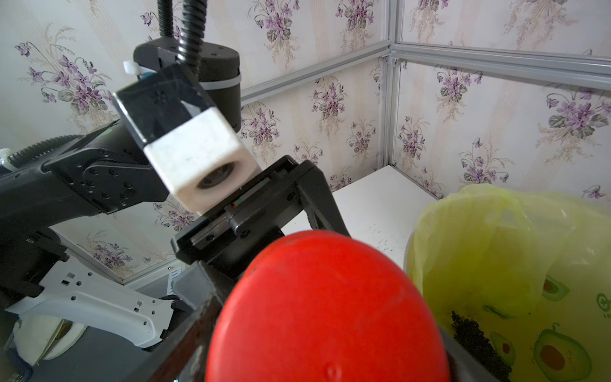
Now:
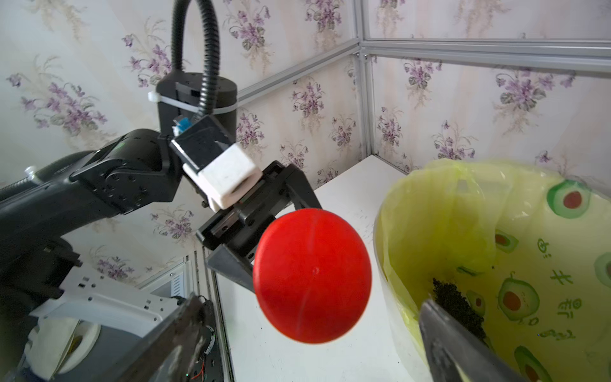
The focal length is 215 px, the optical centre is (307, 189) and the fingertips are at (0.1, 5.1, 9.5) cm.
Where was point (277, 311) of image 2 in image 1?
out of view
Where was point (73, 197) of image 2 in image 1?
[46, 190]
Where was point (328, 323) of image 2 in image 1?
out of view
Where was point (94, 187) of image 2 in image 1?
[71, 181]
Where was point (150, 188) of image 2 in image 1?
[137, 185]
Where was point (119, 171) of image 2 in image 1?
[99, 164]
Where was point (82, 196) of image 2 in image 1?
[56, 190]
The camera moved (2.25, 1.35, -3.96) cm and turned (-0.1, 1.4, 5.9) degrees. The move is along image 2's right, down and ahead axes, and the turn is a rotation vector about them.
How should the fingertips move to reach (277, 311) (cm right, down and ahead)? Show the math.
In image 1: out of view, so can't triangulate
Depth ~ 10.7 cm
Right of the camera ~ -1.5 cm
Down from the camera ~ 5.6 cm
From the fingertips = (right, down, depth) - fingertips = (-1.5, 5.6, 10.7) - (0.1, 5.1, 9.5) = (-1.6, 0.5, 1.2) cm
If I closed now, would that point be between the fingertips? maybe
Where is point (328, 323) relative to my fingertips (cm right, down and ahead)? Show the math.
In image 1: out of view, so can't triangulate
Depth ~ 10.7 cm
Right of the camera ~ 1.1 cm
Down from the camera ~ 6.2 cm
From the fingertips = (right, down, depth) - fingertips = (1.1, 6.2, 10.7) - (0.1, 5.1, 9.5) = (1.0, 1.1, 1.2) cm
If I closed now, would that point be between the fingertips? maybe
